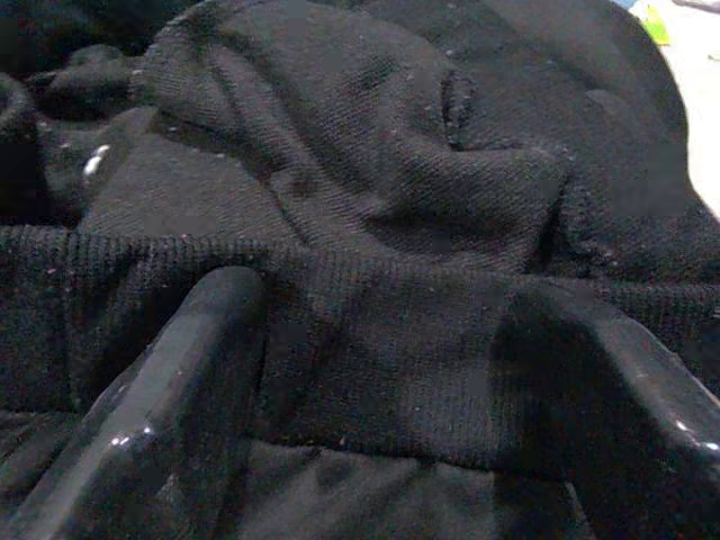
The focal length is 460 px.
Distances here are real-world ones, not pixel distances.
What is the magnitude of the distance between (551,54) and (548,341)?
10.1cm

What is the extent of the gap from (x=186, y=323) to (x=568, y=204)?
8.7cm

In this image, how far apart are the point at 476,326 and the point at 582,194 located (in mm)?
41

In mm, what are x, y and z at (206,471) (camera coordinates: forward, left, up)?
(66, 23, -30)

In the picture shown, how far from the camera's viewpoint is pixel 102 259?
88mm

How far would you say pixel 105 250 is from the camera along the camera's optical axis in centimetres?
8.8

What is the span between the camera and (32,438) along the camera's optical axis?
0.096 meters

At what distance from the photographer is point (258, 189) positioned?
0.393 feet

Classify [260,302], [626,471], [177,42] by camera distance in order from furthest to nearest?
[177,42], [260,302], [626,471]

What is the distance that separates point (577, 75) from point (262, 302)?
117mm

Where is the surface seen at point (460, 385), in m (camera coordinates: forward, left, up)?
(0.103, -0.022, -0.026)

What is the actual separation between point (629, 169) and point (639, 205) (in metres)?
0.012

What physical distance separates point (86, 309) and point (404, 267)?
2.56 inches

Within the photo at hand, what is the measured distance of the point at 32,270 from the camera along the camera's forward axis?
0.087 meters

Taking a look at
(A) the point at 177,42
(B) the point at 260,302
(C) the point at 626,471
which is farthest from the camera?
(A) the point at 177,42

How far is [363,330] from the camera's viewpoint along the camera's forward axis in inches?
3.92

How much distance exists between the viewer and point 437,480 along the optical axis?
0.102 meters

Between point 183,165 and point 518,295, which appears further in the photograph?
point 183,165

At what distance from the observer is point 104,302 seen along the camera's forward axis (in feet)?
0.297

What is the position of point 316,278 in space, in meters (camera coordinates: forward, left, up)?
(0.098, 0.010, -0.002)

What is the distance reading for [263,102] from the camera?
0.118m

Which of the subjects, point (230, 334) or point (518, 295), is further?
point (518, 295)

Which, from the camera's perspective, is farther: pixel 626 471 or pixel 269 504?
pixel 269 504
